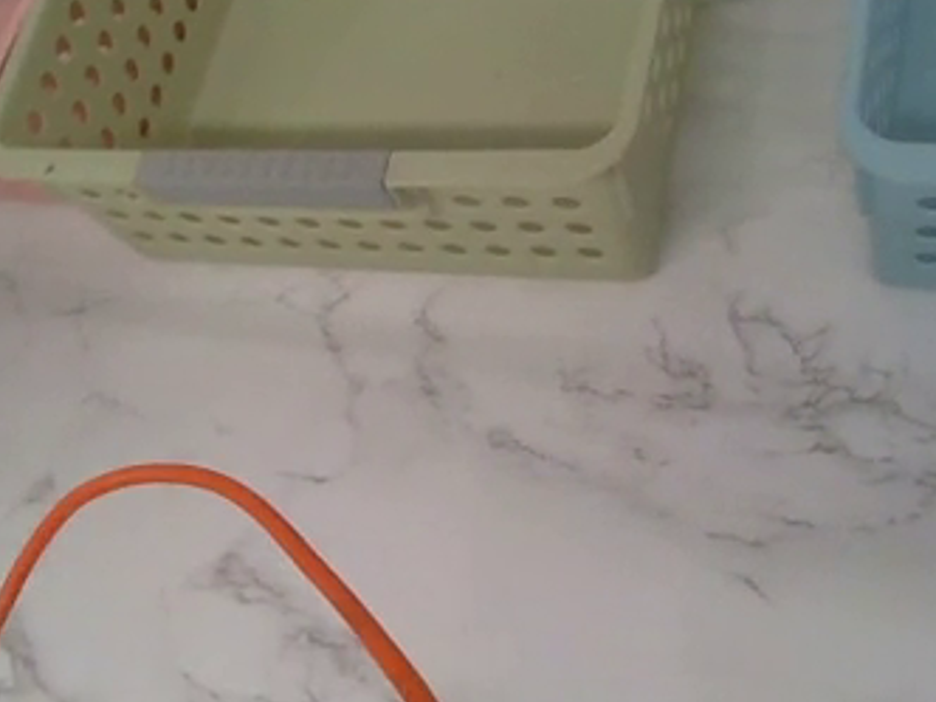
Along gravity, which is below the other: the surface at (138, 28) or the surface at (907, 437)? The surface at (907, 437).
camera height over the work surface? 0.309 m.
